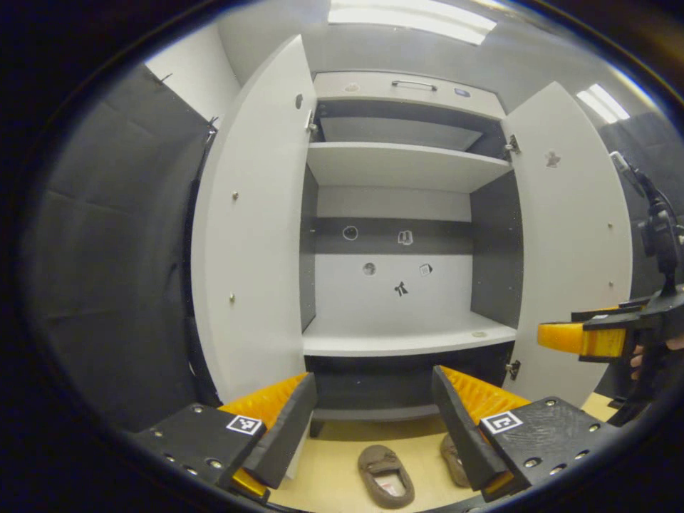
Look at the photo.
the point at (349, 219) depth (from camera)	778 mm.
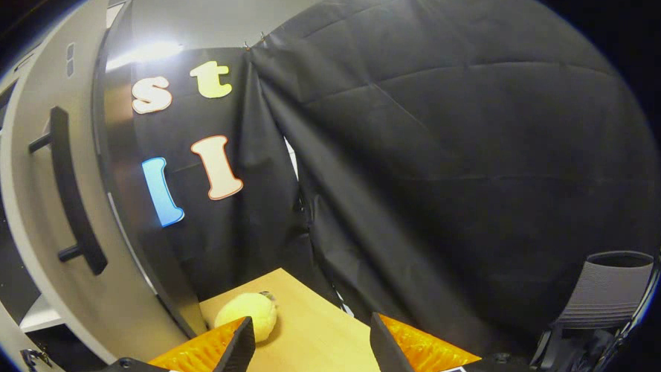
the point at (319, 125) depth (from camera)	942 mm.
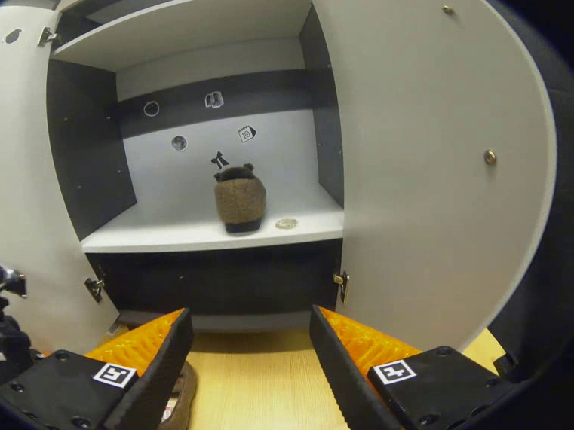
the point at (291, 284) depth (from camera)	511 mm.
